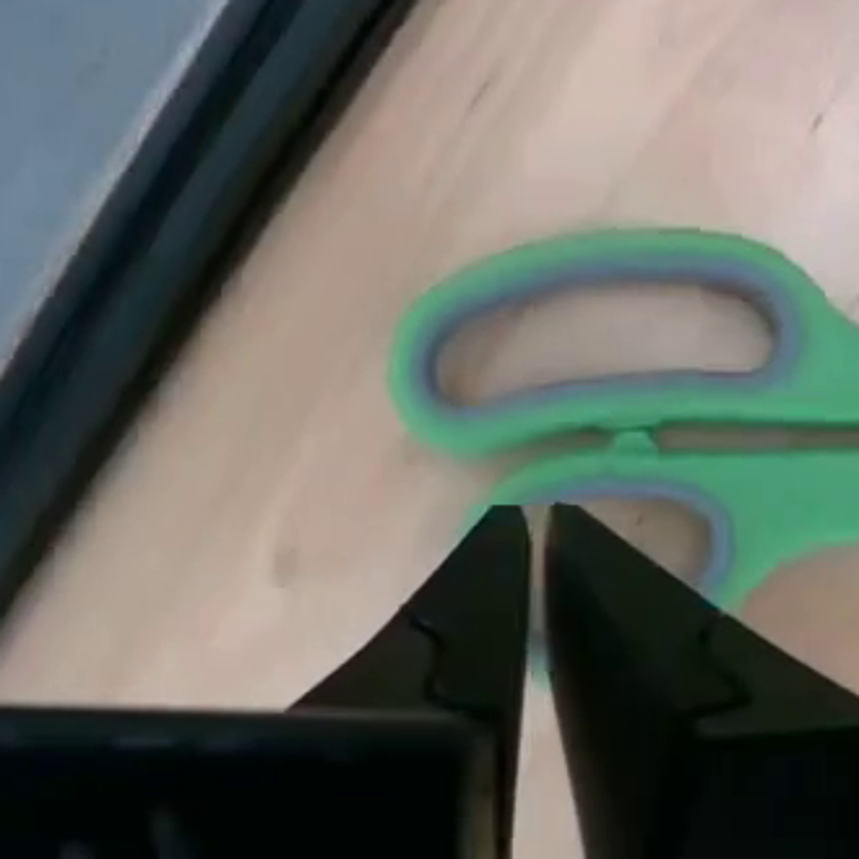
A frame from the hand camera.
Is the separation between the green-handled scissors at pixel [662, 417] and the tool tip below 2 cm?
no
